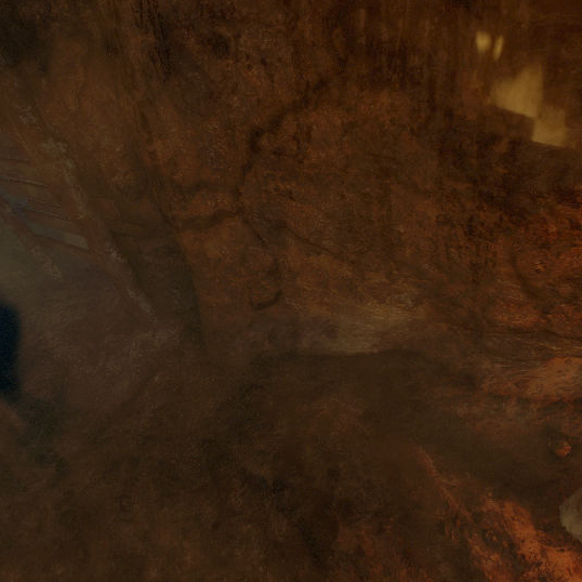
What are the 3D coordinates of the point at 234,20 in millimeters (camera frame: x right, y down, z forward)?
(-351, -1627, 2144)

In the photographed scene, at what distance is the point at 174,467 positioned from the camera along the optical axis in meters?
3.49

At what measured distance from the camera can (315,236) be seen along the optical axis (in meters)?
3.27

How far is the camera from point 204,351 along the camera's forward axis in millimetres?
4561

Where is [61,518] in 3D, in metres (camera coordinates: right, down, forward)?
(-2.34, 2.32, 3.27)

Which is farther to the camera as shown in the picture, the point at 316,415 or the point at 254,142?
the point at 316,415

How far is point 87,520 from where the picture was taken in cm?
323

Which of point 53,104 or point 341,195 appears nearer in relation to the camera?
point 341,195

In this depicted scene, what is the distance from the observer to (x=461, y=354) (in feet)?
11.8

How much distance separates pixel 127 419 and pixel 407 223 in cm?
378

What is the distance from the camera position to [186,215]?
3540mm

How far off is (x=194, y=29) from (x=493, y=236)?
231 cm

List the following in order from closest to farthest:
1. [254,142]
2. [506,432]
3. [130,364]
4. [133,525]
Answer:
1. [254,142]
2. [133,525]
3. [506,432]
4. [130,364]

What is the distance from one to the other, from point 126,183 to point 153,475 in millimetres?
3250

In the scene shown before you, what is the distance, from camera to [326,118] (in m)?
2.40

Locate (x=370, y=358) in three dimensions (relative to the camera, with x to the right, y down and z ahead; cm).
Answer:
(95, 84, 426)

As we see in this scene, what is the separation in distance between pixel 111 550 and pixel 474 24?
4605 mm

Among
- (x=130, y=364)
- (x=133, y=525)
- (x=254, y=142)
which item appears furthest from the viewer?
(x=130, y=364)

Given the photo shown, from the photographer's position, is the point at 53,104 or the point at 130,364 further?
the point at 130,364

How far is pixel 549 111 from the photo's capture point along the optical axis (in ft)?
5.48

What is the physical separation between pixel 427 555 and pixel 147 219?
444 cm

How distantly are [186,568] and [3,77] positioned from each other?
14.8ft

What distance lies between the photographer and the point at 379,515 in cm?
295
